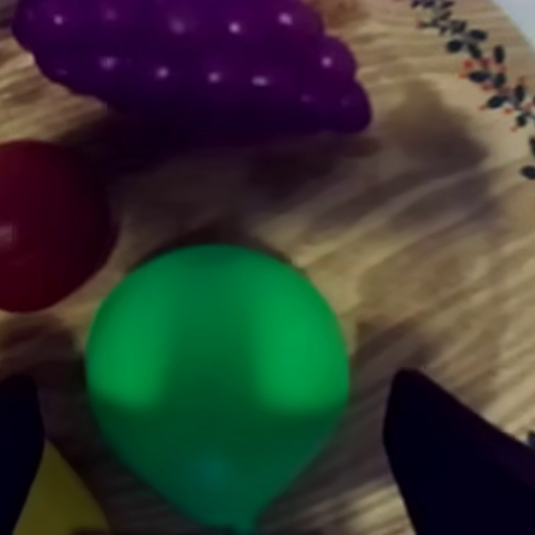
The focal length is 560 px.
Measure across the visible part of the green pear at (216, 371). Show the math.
Real size ≈ 6.4 cm
Endpoints: (117, 286), (315, 456)
Apparent size = √((315 − 117)² + (456 − 286)²) = 261 px
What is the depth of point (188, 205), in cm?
17.2
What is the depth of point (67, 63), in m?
0.14
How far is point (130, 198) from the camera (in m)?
0.17
